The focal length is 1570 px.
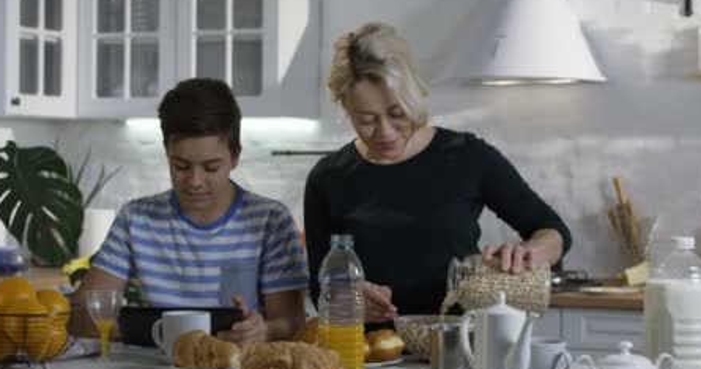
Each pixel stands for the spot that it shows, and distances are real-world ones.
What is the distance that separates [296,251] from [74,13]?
3.24 meters

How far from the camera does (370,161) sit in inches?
137

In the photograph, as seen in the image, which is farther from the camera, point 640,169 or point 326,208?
point 640,169

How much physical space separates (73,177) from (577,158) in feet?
6.91

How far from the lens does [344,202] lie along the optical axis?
348 centimetres

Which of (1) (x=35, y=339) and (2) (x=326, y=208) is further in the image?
(2) (x=326, y=208)

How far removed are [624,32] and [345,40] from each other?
2431 mm

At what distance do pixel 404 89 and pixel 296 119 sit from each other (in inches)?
108

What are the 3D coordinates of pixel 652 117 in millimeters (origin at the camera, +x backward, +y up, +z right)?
(-5524, 236, 1066)

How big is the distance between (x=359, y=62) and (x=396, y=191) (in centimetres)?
33

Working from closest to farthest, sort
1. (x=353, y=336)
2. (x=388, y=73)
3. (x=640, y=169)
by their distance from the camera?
1. (x=353, y=336)
2. (x=388, y=73)
3. (x=640, y=169)

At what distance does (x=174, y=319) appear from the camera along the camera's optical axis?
2.88 meters

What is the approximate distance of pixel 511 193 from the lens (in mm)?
3490

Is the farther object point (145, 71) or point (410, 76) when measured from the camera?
point (145, 71)

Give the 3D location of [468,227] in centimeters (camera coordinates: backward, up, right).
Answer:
(-348, -10, 26)

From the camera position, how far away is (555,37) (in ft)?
17.7

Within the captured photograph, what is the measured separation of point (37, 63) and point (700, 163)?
2478mm

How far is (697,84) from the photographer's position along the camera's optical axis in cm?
546

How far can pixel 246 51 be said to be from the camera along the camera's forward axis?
5.88 m

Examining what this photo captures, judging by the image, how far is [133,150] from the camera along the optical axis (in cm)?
636

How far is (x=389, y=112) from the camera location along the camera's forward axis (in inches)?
130

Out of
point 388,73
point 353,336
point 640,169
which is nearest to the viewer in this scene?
point 353,336

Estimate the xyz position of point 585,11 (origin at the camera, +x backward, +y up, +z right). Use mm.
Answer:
(-5600, 616, 838)
